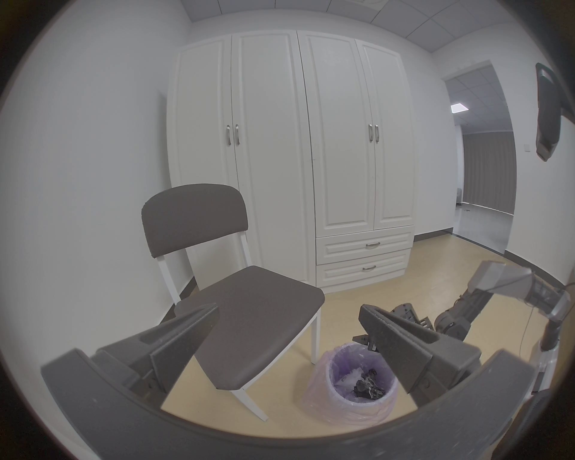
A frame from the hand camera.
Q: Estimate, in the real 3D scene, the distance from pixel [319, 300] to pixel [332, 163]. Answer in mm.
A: 699 mm
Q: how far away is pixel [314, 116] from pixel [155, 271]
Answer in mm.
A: 1287 mm
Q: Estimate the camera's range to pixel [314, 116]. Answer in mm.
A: 709 mm
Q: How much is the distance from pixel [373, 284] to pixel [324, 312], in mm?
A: 483 mm
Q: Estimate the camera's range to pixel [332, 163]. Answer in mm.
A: 794 mm
